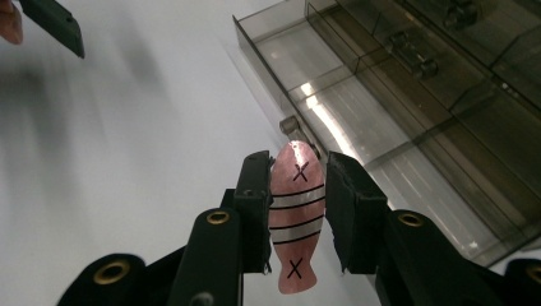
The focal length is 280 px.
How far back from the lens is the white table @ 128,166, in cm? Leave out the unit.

19

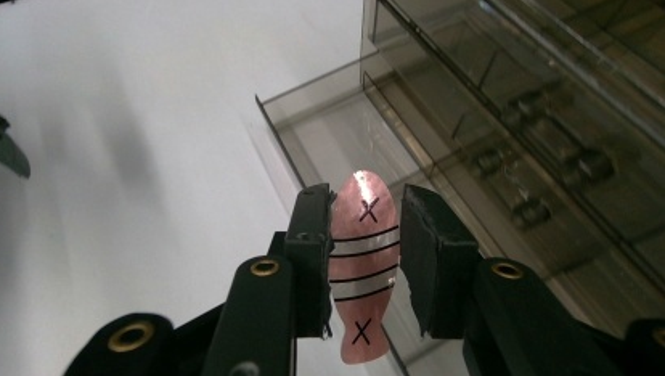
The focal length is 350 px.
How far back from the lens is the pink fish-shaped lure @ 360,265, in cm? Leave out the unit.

9

